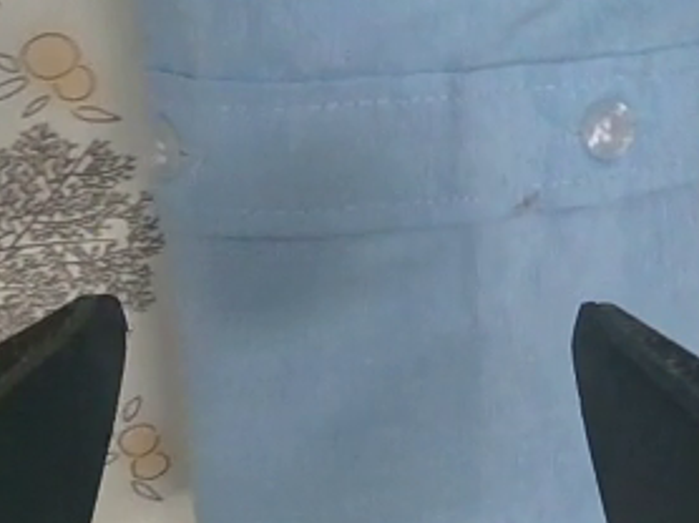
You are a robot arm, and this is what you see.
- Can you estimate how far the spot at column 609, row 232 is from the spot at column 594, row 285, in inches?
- 0.5 in
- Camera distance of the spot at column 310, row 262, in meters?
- 0.212 m
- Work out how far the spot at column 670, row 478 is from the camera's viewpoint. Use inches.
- 4.2 in
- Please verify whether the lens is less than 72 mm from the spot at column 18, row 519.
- no
